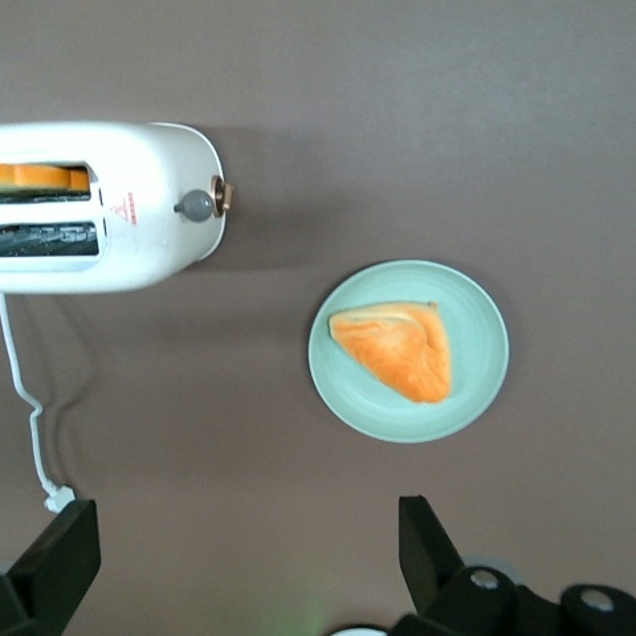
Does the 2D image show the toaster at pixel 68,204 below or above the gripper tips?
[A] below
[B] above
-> [B] above
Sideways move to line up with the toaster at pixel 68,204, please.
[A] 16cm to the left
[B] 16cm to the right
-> [A] 16cm to the left
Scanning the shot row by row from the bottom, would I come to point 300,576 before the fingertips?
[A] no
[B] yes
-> [B] yes
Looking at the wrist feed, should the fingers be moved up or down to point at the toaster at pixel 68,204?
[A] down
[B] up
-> [B] up
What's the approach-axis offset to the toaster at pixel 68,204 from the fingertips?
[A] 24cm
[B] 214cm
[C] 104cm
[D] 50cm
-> [A] 24cm
